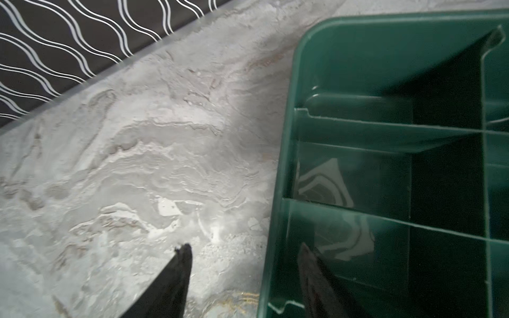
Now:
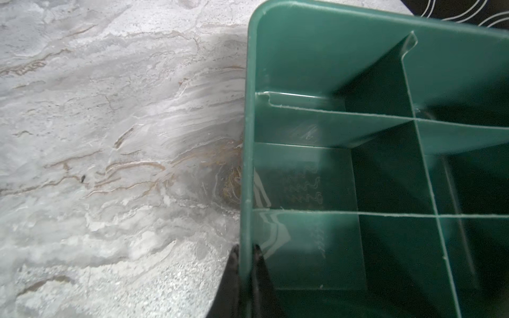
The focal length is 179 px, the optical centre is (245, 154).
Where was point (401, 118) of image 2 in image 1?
moved
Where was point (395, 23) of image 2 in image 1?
moved
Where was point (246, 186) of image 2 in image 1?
moved
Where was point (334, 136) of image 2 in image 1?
moved
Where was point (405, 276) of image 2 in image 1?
moved
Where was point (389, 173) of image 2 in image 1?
moved
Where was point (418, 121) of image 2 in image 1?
moved
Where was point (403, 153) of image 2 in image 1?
moved
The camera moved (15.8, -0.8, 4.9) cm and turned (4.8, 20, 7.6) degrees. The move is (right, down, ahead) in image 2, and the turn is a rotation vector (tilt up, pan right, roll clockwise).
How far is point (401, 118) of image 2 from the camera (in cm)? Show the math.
Same point in image 1: it moved, so can't triangulate
Depth: about 12.0 cm
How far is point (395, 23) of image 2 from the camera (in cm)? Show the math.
Same point in image 1: it moved, so can't triangulate
Depth: about 11.8 cm
